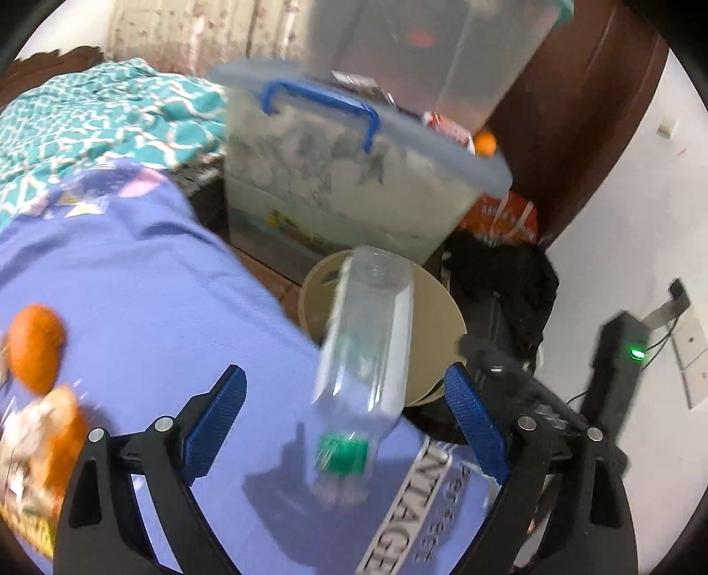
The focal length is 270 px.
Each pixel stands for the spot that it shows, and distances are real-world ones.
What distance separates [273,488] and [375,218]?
33.4 centimetres

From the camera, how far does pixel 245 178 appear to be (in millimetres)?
401

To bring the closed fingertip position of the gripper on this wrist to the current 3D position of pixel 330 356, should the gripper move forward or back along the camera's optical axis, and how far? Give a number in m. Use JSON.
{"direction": "forward", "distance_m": 0.101}

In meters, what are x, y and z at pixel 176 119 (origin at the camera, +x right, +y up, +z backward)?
(-0.415, 0.432, -0.454)

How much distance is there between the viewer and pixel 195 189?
16.19 inches

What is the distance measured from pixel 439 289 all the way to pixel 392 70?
316mm

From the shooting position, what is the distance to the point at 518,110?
66.4 cm

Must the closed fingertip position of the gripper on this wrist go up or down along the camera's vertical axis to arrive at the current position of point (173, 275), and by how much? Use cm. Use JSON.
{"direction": "up", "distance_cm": 5.7}

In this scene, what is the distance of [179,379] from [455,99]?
437 mm

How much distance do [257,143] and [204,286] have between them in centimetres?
24.4

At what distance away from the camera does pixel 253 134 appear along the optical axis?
1.094 feet

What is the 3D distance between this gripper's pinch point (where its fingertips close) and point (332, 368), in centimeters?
9.9

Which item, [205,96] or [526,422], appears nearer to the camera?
[526,422]

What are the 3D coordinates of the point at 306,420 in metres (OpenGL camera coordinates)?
(-0.032, -0.095, -0.195)

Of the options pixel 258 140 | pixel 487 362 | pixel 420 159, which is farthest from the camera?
pixel 258 140

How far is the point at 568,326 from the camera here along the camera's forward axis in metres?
0.64

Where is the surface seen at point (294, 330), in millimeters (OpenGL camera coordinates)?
(-47, -29, -237)

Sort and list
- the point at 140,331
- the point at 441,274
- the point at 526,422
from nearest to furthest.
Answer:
the point at 526,422 < the point at 140,331 < the point at 441,274

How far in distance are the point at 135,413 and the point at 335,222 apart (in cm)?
34.7

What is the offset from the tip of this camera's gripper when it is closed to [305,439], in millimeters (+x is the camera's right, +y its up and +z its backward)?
(-32, -74, -56)

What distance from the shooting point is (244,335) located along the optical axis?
0.22m

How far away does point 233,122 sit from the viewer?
33.1cm

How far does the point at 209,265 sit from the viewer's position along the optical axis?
0.821 feet

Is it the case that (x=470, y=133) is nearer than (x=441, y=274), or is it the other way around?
(x=470, y=133)

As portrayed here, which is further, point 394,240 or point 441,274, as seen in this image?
point 441,274

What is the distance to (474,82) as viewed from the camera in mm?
240

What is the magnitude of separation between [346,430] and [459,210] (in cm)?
28.8
